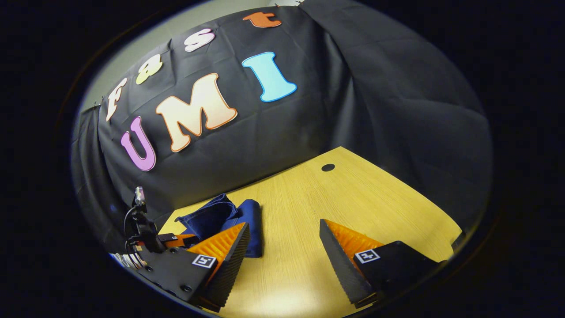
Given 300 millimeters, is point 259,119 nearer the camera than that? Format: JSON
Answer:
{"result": false}
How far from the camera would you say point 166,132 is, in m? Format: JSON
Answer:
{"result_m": 0.517}
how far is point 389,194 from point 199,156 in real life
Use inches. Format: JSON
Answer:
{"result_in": 30.6}
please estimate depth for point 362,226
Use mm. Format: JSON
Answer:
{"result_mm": 268}
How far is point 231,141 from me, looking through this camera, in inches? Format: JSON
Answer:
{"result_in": 24.1}
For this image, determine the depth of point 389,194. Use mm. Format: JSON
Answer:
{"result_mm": 307}
